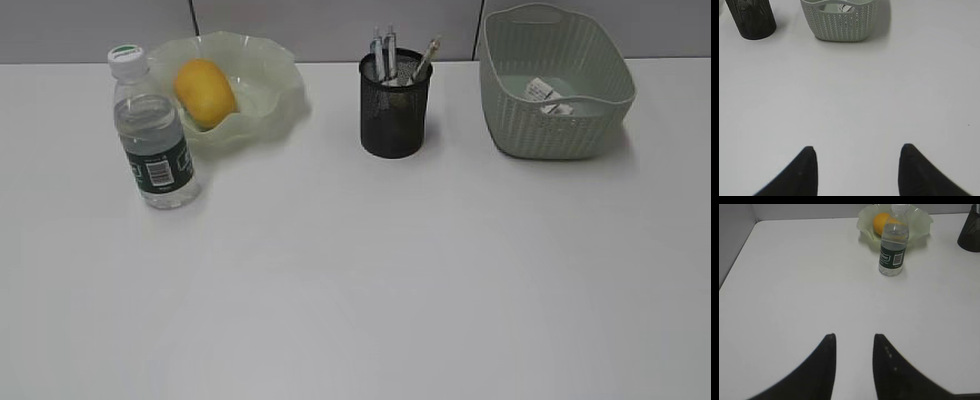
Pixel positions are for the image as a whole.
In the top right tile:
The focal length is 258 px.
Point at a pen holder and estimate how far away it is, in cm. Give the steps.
Position in the image: (750, 16)
Opposite edges: (734, 19), (770, 7)
Size in the image = sqrt((770 - 734)**2 + (19 - 7)**2) = 38 px
Physical size ~ 7.5 cm
Depth = focal length * physical size / size in the image = 258 * 7.5 / 38 = 50.9 cm
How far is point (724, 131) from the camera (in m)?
0.40
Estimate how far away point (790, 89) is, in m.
0.45
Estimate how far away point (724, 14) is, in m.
0.60
